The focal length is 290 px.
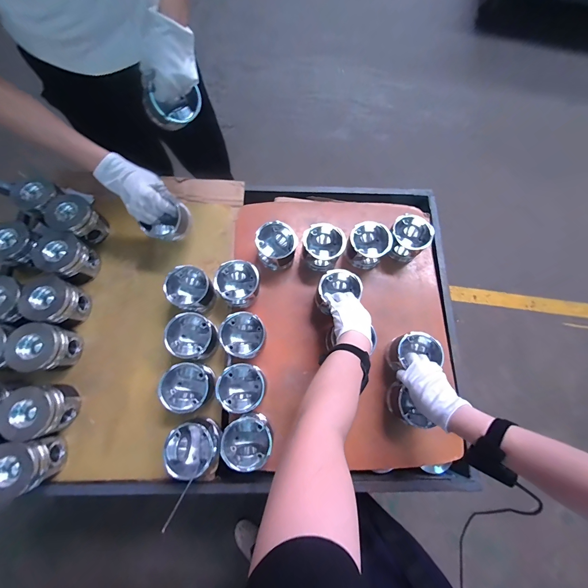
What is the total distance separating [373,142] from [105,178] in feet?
5.89

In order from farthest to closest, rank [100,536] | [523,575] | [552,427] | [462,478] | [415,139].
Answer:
[415,139], [552,427], [100,536], [523,575], [462,478]

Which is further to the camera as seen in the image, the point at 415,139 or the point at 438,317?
the point at 415,139

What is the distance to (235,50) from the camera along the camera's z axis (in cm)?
173.3

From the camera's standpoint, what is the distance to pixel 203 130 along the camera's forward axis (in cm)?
93.5

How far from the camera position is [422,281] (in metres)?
0.73

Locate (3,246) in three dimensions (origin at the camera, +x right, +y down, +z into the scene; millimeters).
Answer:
(-624, -102, 619)

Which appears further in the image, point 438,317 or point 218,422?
point 438,317

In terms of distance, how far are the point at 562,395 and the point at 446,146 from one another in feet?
4.91

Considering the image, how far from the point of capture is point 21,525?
1.18m

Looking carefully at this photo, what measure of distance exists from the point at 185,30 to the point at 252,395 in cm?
68.3

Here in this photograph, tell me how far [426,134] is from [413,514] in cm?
198.8

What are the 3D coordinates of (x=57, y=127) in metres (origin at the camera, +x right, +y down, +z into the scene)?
(-0.419, -0.296, 0.510)

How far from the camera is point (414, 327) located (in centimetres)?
68.1

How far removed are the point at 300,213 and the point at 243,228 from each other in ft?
0.52

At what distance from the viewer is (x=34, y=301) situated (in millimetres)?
588

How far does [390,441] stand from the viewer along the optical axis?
635 millimetres

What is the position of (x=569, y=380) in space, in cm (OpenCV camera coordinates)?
(133.2, 41.7, 138.9)

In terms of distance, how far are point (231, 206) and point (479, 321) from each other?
4.352 ft

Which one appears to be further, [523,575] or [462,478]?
[523,575]

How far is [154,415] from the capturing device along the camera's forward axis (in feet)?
2.04

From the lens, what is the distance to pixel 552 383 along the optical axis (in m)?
1.40

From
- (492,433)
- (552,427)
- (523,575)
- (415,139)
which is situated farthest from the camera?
(415,139)
